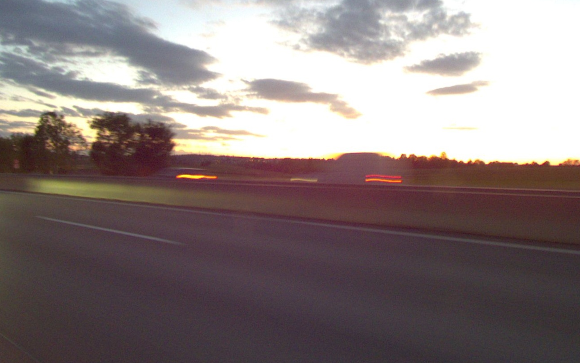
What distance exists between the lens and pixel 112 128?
6083cm

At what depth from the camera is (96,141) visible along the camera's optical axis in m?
68.0

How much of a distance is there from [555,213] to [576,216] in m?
0.32

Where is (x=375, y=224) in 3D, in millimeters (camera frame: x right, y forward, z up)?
(1956, 10287, -954)

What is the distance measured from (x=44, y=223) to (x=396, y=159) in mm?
17441

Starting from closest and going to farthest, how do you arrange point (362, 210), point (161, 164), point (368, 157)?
point (362, 210) < point (368, 157) < point (161, 164)

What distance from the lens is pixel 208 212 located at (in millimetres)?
13450

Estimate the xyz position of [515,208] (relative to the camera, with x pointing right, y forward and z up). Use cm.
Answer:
(431, 865, -50)

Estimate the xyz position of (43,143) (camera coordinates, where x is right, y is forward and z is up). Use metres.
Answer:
(-44.24, 78.39, 6.67)

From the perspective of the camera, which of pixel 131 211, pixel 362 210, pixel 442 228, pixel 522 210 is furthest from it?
pixel 131 211

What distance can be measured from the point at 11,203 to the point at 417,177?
18.6 meters

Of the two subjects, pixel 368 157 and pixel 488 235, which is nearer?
pixel 488 235

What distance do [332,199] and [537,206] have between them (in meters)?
4.60

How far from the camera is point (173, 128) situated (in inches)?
2286

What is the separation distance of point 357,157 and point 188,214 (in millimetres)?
14243

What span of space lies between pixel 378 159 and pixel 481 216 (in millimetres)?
15591

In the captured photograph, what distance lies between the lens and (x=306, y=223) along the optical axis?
10.9 meters

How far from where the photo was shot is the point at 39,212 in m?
13.9

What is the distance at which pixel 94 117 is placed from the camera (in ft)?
205

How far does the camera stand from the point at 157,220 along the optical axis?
11.5 metres

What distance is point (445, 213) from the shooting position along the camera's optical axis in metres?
9.48

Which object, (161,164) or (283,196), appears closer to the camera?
(283,196)

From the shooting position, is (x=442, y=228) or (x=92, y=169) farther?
(x=92, y=169)
